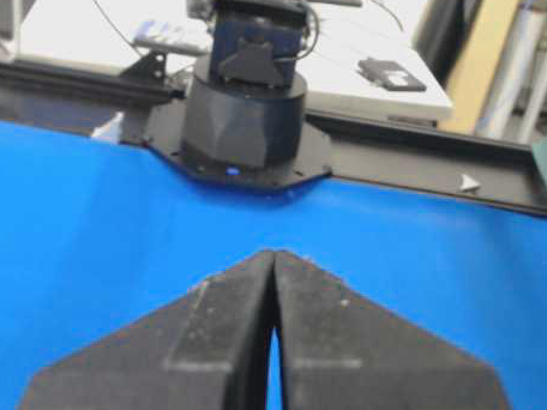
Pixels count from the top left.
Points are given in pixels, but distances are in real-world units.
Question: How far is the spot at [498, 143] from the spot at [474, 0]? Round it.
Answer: 203 centimeters

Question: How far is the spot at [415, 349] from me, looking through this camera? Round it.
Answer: 9 centimeters

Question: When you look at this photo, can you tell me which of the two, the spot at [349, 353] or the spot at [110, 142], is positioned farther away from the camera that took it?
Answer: The spot at [110, 142]

